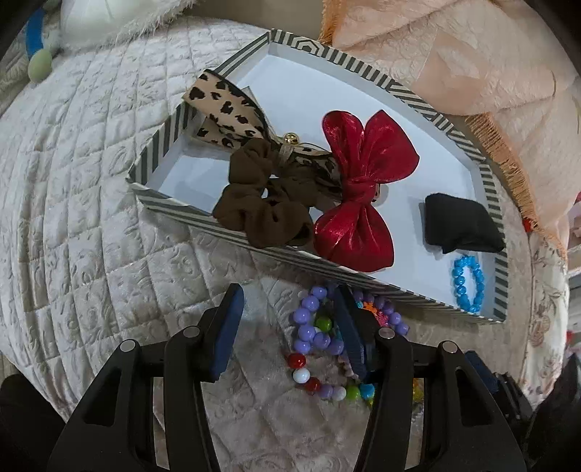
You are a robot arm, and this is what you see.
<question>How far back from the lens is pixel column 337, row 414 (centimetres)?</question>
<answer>10.9 cm</answer>
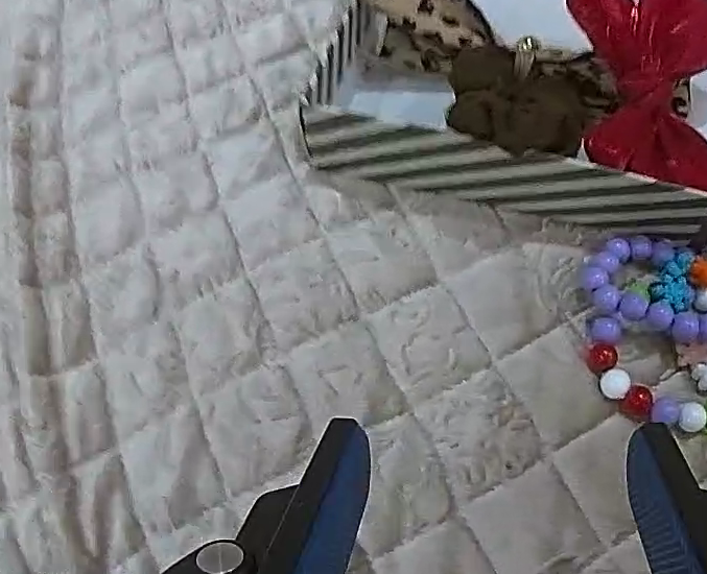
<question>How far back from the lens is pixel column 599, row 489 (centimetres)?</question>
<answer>17.6 cm</answer>
